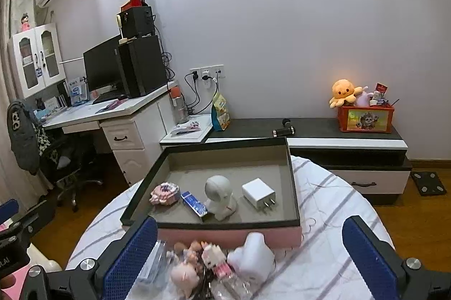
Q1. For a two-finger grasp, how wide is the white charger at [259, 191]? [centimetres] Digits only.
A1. 5.8

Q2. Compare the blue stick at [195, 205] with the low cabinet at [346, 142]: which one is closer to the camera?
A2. blue stick

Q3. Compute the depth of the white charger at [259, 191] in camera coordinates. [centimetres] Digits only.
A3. 37.4

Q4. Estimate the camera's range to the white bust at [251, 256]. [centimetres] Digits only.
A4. 24.9

